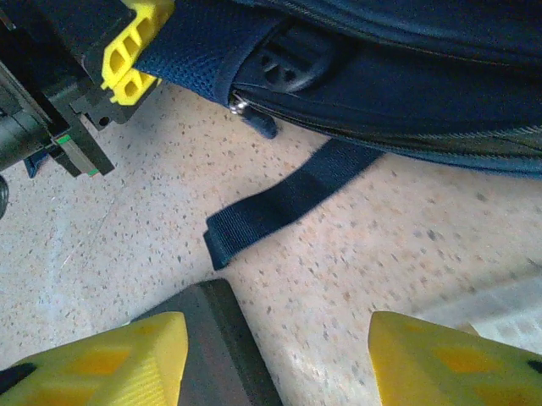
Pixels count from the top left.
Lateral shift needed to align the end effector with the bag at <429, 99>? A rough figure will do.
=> I'd say 0.05 meters right.
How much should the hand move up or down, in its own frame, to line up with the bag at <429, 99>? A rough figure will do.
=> It's 0.05 meters up in the gripper's frame.
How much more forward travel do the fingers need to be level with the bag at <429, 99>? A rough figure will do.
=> Looks like 0.05 meters.
